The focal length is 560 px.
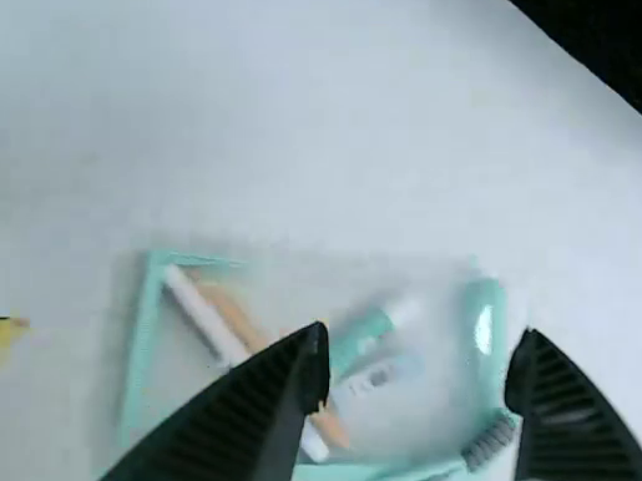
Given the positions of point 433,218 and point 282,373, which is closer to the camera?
point 282,373

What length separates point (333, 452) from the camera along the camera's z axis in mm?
330

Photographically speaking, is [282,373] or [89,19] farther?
[89,19]

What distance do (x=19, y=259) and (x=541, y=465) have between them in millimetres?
316

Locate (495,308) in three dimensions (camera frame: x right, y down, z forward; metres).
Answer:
(0.116, 0.045, 0.366)

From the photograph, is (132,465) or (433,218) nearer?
(132,465)

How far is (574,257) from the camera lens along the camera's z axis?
38.4 centimetres

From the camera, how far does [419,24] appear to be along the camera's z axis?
406mm

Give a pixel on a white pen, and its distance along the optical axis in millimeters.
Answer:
(206, 310), 329 millimeters

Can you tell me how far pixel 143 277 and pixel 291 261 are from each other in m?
0.086

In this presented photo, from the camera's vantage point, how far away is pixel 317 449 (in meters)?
0.327

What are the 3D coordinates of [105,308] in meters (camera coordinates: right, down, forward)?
(-0.121, 0.038, 0.326)

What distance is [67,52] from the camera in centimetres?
35.9

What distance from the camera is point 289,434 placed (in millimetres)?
111

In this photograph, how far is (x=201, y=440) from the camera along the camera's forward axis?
9.2 cm

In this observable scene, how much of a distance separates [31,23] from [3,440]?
244 mm

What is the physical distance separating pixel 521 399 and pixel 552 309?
299mm

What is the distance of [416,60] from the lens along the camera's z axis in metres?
0.398

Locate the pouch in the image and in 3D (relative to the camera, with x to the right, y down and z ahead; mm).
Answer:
(387,292), at (42, 33, 357)
